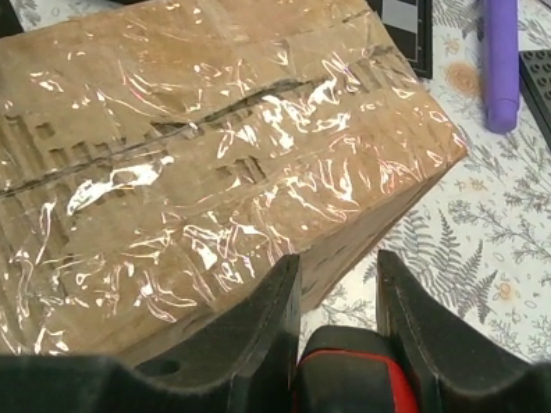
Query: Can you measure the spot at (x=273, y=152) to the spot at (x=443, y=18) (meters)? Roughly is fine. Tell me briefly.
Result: Approximately 0.44 m.
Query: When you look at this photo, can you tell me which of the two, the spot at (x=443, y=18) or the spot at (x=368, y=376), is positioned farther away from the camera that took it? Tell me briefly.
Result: the spot at (x=443, y=18)
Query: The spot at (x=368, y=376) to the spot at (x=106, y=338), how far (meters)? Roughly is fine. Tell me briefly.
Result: Best guess: 0.09 m.
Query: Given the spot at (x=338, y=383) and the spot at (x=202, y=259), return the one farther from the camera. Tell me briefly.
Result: The spot at (x=202, y=259) is deeper.
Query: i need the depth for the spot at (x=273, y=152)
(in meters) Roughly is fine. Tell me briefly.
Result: Approximately 0.18 m.
